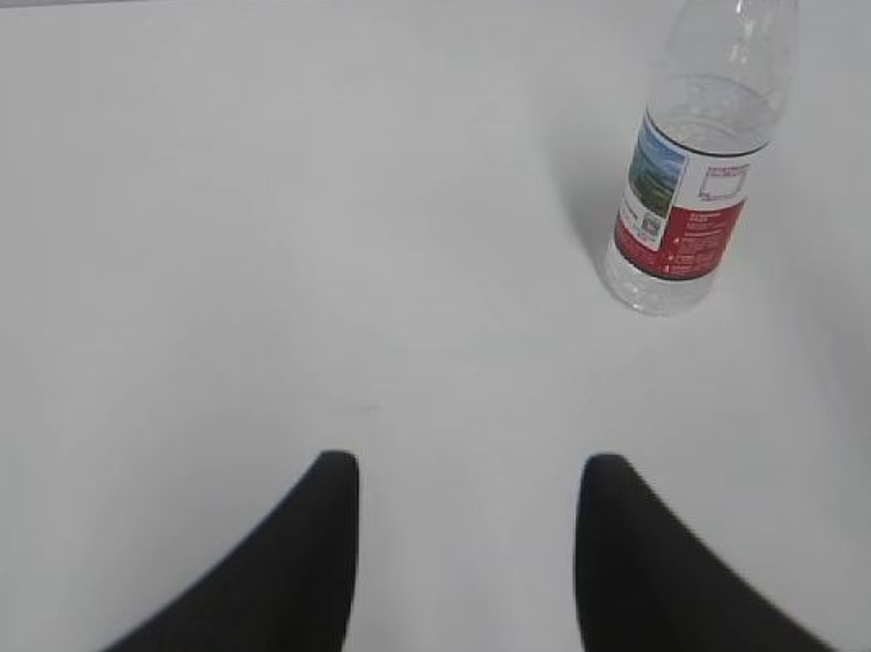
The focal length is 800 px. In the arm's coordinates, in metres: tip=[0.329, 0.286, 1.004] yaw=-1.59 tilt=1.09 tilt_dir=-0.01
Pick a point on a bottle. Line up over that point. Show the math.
Bottle: pixel (703, 145)
Where the gripper would land: below the picture
Gap right in the picture ≈ 0.105 m
Gap up in the picture ≈ 0.231 m
Picture right, in the arm's axes = (cos(yaw), sin(yaw)) = (cos(-1.59), sin(-1.59)) = (-0.019, -1.000)
Picture up, in the arm's axes = (-sin(yaw), cos(yaw)) = (1.000, -0.019)
Move = gap right × picture right + gap up × picture up = 0.105 × (-0.019, -1.000) + 0.231 × (1.000, -0.019) = (0.229, -0.109) m
Goal = tip + move = (0.329, 0.286) + (0.229, -0.109) = (0.558, 0.177) m
Distance to move = √(0.229² + (-0.109)²) = 0.254 m
Lined up already (within 0.02 m)? 0.254 ≥ 0.02, so no
